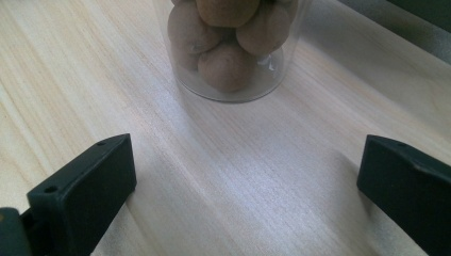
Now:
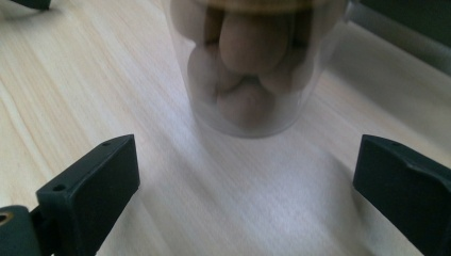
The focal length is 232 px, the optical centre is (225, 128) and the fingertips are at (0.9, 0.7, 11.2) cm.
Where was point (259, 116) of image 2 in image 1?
[238, 79]
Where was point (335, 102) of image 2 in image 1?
[315, 72]
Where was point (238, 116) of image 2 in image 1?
[219, 79]
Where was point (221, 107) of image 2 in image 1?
[202, 69]
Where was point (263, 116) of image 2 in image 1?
[242, 79]
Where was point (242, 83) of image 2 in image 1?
[221, 43]
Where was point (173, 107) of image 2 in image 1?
[156, 74]
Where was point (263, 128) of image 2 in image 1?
[243, 92]
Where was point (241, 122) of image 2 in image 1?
[222, 85]
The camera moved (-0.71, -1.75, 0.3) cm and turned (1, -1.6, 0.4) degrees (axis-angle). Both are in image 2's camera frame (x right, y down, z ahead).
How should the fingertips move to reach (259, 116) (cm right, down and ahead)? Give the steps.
In image 1: (238, 79)
Lens distortion: small
Corrected for the turn = (238, 79) rotated by (-1, 1.6, -0.4) degrees = (244, 83)
Parallax in y = 83 - 116 = -33 px
Pixels from centre = 83 - 128 = -45 px
Depth = (focal length * move down - pixels from centre * move ahead) / parallax = (232 * (-1.75) - (-45) * 0.3) / (-33) = (-406 - (-13.5)) / (-33) = -392.5 / (-33) = 11.9 cm
Right of the camera = (x - centre x) * depth / focal length = (259 - 225) * 11.9 / 232 = 1.7 cm
Down from the camera = (y - centre y) * depth / focal length = (116 - 128) * 11.9 / 232 = -0.6 cm
Offset = (right, down, depth) - fingertips = (1.7, -0.6, 11.9) - (0.9, 0.7, 11.2) = (0.8, -1.3, 0.7) cm
If I closed now, would that point be between the fingertips? maybe
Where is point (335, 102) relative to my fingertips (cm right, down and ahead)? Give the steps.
In image 1: (315, 72)
Lens distortion: small
Corrected for the turn = (315, 72) rotated by (-1, 1.6, -0.4) degrees = (322, 75)
Parallax in y = 75 - 102 = -27 px
Pixels from centre = 75 - 128 = -53 px
Depth = (focal length * move down - pixels from centre * move ahead) / parallax = (232 * (-1.75) - (-53) * 0.3) / (-27) = (-406 - (-15.9)) / (-27) = -390.1 / (-27) = 14.4 cm
Right of the camera = (x - centre x) * depth / focal length = (335 - 225) * 14.4 / 232 = 6.8 cm
Down from the camera = (y - centre y) * depth / focal length = (102 - 128) * 14.4 / 232 = -1.6 cm
Offset = (right, down, depth) - fingertips = (6.8, -1.6, 14.4) - (0.9, 0.7, 11.2) = (5.9, -2.3, 3.2) cm
If I closed now, would that point be between the fingertips? no
